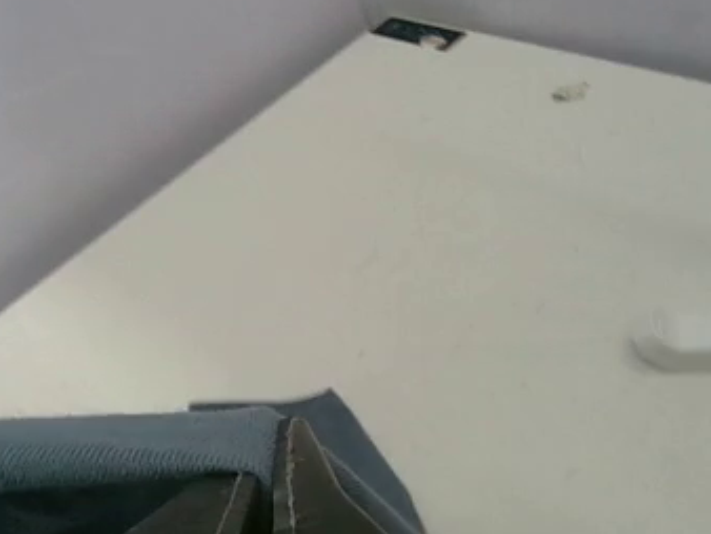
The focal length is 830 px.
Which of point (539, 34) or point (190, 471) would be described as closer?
point (190, 471)

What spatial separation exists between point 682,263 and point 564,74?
0.836 ft

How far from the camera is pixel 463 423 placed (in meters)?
0.500

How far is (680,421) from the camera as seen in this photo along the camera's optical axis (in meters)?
0.461

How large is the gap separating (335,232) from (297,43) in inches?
11.90

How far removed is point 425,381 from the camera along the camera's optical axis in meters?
0.532

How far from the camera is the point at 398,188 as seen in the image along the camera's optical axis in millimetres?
687

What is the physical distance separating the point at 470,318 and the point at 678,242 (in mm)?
145

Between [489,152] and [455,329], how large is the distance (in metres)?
0.192

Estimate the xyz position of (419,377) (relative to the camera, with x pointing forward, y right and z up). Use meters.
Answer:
(0.536, 0.041, -0.072)

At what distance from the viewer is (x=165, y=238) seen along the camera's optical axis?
0.730 meters

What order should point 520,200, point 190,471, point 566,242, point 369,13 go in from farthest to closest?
point 369,13 → point 520,200 → point 566,242 → point 190,471

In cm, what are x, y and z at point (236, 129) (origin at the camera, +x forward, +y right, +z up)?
(87.1, -12.5, 14.2)

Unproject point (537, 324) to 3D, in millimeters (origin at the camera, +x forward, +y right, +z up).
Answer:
(541, 118, -38)

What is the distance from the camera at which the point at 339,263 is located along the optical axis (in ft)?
2.096

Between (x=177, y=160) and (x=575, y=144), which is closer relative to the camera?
(x=575, y=144)

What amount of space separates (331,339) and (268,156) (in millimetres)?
257

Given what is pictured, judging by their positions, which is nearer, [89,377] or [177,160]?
[89,377]

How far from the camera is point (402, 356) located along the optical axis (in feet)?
1.813

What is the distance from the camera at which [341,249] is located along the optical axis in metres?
0.651

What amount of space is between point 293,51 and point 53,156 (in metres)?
0.282

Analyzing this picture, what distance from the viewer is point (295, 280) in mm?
638

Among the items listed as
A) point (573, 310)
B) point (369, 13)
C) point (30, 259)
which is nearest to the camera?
point (573, 310)
